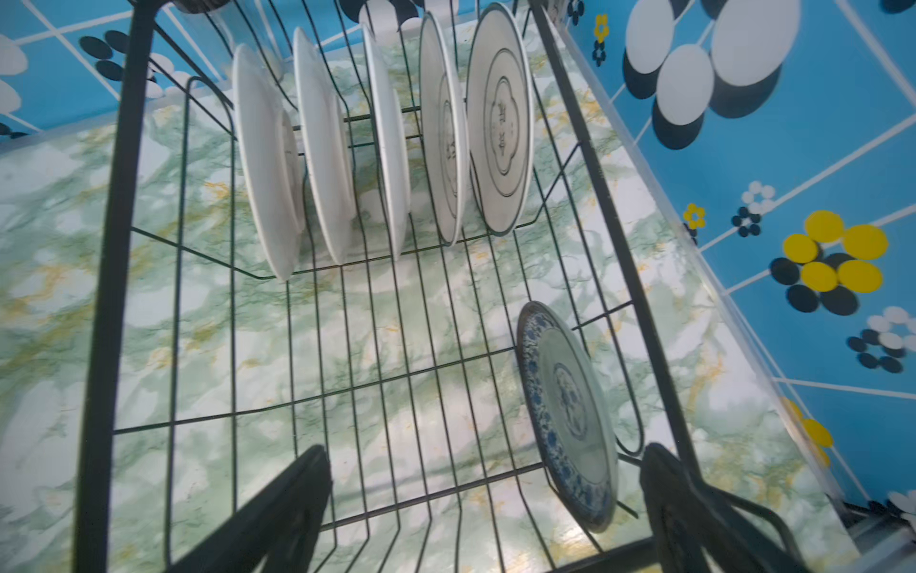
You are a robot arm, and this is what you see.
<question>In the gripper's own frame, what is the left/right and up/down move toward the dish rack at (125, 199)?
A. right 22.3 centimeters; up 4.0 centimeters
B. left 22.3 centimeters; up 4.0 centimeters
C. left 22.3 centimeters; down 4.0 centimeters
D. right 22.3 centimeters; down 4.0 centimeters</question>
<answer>B</answer>
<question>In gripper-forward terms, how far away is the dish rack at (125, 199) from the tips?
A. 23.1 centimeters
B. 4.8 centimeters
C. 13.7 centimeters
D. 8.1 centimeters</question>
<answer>C</answer>
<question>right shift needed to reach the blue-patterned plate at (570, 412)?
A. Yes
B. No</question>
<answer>A</answer>
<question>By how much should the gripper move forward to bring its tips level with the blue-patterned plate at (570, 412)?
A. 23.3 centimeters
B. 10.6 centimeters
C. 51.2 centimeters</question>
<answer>B</answer>
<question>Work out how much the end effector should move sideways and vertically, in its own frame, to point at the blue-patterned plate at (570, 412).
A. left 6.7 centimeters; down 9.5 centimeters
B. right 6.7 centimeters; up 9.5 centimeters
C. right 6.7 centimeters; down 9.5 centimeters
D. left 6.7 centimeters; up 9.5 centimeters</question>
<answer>C</answer>
